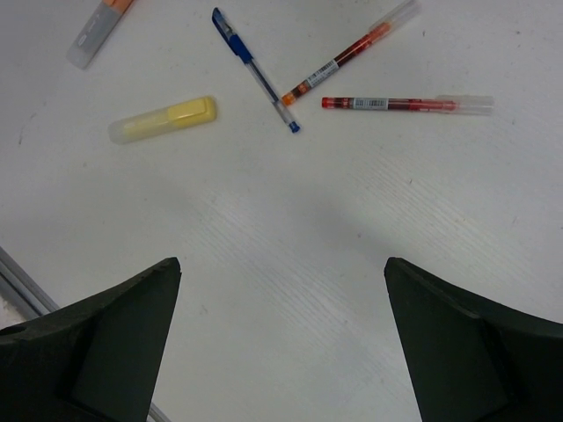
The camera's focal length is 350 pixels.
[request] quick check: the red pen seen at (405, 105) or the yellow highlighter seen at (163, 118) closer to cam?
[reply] The red pen
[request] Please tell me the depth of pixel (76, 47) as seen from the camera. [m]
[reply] 0.383 meters
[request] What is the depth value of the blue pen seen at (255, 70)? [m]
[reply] 0.328 meters
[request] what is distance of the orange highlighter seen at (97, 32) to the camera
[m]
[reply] 0.375 meters
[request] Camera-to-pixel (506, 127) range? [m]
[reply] 0.282 meters
